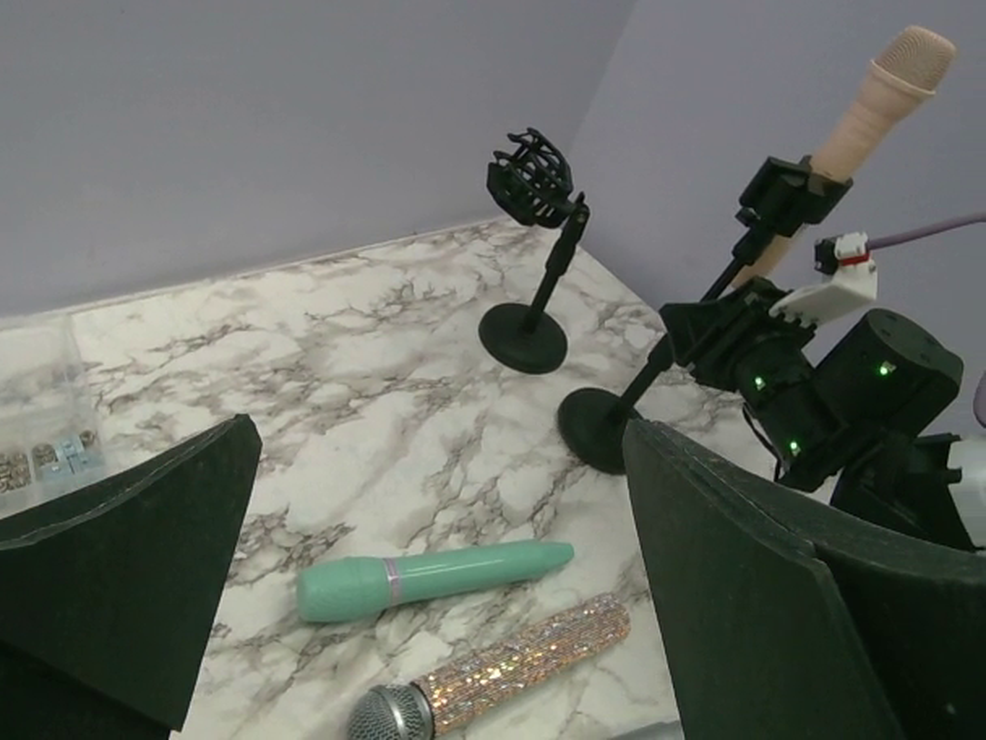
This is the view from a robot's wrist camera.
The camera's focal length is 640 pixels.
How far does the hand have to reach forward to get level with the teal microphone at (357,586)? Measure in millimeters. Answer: 85
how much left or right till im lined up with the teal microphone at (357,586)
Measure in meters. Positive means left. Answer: +0.075
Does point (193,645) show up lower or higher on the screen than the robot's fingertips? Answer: lower
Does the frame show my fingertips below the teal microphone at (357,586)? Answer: no
